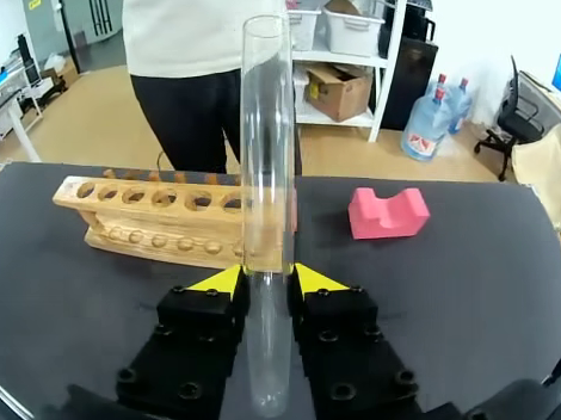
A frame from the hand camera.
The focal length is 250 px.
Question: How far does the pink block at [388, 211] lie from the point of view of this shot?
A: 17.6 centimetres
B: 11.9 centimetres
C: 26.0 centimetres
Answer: C: 26.0 centimetres

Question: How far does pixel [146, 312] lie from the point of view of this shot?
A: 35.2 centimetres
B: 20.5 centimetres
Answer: B: 20.5 centimetres

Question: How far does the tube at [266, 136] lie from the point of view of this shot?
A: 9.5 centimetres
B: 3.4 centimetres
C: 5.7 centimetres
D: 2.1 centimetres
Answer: A: 9.5 centimetres

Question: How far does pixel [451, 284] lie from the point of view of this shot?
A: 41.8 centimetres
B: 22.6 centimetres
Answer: B: 22.6 centimetres

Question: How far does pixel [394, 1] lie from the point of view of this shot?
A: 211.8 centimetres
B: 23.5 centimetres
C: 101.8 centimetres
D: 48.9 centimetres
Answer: C: 101.8 centimetres

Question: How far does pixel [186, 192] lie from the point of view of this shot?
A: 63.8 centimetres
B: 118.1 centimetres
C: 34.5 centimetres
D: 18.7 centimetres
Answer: D: 18.7 centimetres

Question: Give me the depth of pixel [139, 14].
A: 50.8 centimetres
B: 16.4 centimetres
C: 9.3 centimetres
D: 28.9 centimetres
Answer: D: 28.9 centimetres

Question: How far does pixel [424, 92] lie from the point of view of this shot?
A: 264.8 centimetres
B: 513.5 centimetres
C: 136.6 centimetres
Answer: C: 136.6 centimetres

